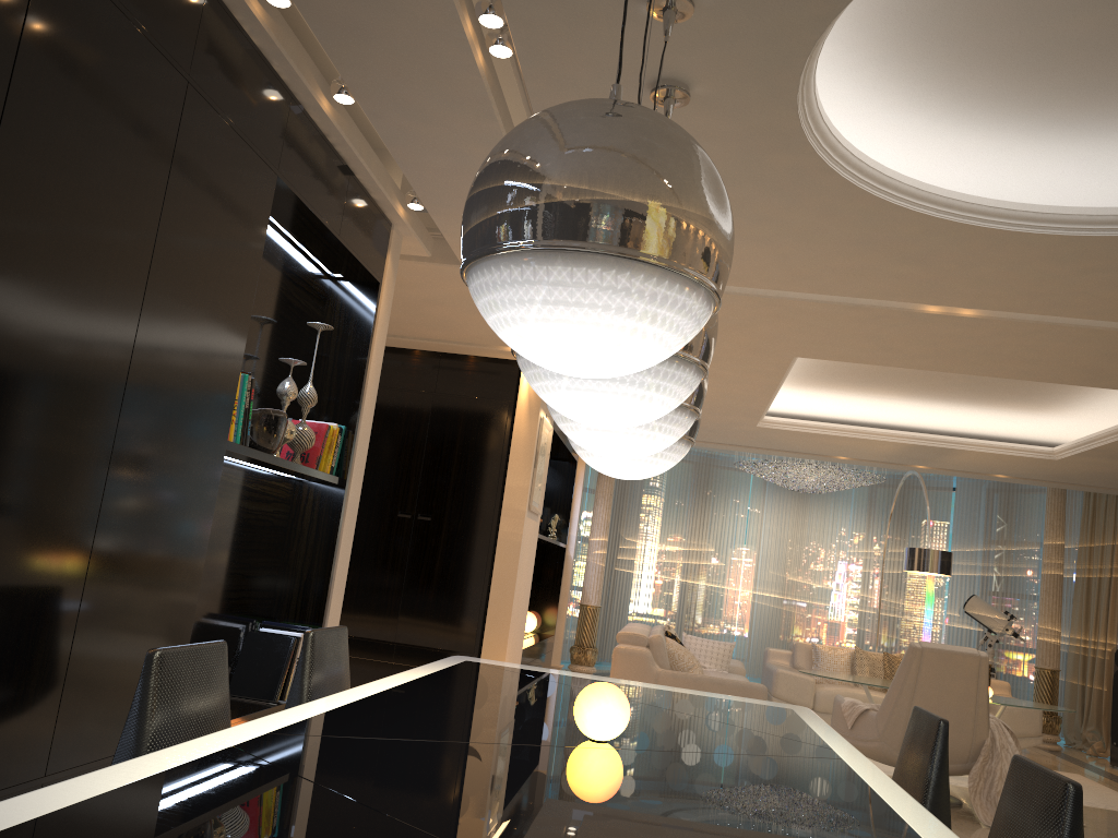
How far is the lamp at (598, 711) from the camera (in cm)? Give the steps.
Edge pixels: (602, 681), (602, 741)
Real size: about 13.4 cm
Size in pixels = 741 - 681 = 60 px
Focal length: about 970 px
Distance from the camera = focal length * real size / size in pixels = 970 * 13.4 / 60 = 216.6 cm
